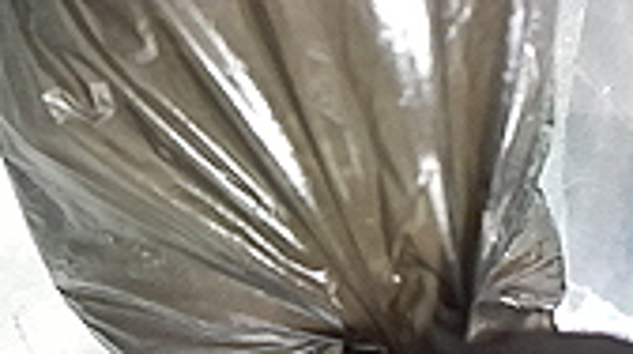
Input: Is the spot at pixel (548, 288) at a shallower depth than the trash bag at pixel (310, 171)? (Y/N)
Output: N
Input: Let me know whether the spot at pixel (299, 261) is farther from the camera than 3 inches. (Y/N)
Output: Y
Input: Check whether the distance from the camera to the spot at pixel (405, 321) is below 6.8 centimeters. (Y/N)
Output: N
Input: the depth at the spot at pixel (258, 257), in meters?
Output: 0.133 meters
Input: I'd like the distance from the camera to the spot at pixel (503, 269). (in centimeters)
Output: 14.3 centimeters
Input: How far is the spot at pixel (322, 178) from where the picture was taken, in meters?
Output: 0.125 meters
